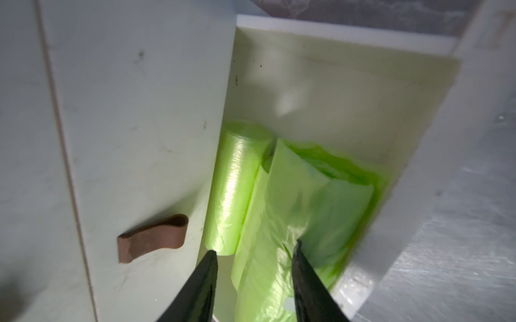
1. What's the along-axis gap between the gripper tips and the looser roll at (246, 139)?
6.9 cm
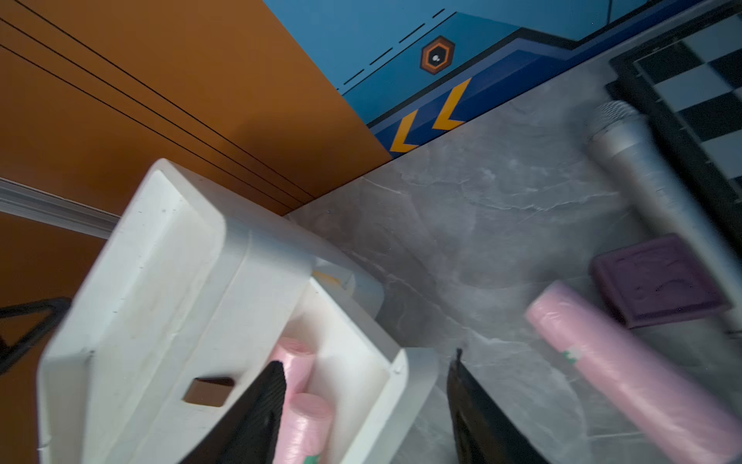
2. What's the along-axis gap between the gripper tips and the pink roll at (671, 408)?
4.9 cm
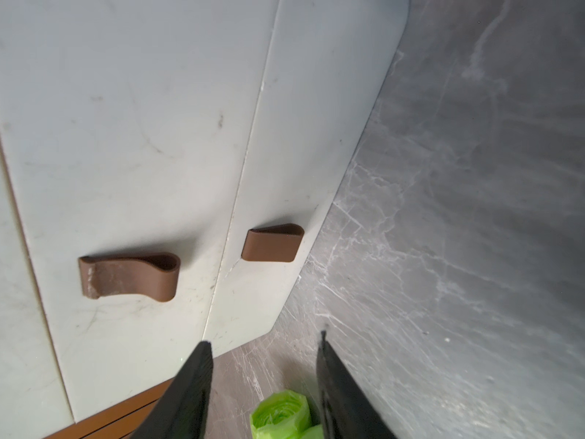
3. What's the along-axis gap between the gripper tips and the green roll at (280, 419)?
4.3 cm
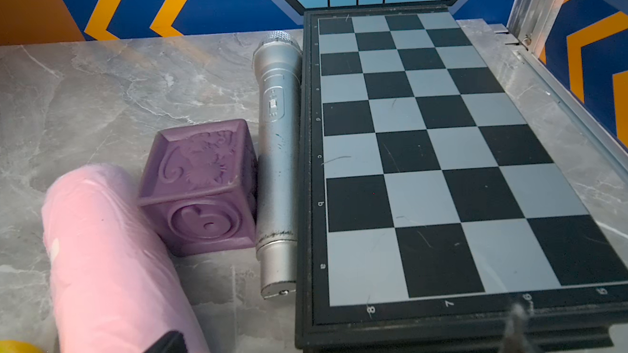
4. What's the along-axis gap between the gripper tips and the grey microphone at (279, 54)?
23.0 cm
